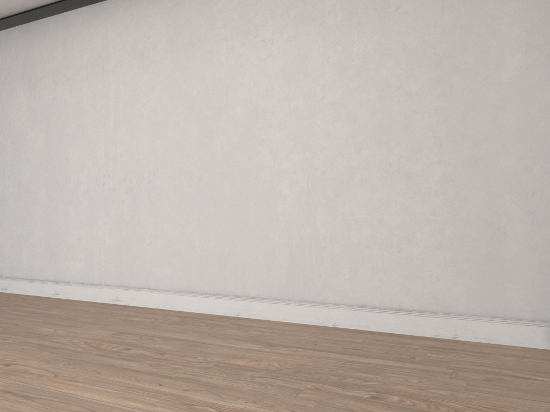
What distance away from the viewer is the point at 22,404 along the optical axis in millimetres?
1769

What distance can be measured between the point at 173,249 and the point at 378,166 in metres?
1.64

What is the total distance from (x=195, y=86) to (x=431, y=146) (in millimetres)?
1724

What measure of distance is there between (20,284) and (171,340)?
2.37 m

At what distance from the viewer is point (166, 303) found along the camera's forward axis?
11.6 feet

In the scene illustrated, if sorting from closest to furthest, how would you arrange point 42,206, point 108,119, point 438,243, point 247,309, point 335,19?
point 438,243
point 335,19
point 247,309
point 108,119
point 42,206

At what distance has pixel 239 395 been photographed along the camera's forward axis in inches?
72.6

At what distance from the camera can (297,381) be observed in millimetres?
1994

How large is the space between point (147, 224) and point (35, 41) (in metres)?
2.07

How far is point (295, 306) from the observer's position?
120 inches

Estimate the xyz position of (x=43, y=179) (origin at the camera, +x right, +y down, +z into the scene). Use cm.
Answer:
(-204, -27, 419)

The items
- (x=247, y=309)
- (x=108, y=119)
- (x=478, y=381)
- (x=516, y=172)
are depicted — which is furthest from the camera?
(x=108, y=119)

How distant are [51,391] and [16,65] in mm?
3537

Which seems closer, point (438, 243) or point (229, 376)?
point (229, 376)

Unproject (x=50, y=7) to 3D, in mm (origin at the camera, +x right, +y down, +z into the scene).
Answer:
(-1876, -1695, 3985)

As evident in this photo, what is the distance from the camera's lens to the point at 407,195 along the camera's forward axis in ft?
9.07

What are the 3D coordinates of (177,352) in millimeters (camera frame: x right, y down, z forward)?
(-498, 726, 2432)

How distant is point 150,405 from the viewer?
5.75 feet

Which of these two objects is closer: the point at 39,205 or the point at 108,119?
the point at 108,119

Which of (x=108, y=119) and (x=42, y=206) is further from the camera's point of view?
(x=42, y=206)

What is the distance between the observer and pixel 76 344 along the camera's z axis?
259 centimetres

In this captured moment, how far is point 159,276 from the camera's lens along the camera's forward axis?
3.60 meters

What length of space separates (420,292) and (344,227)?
585 mm
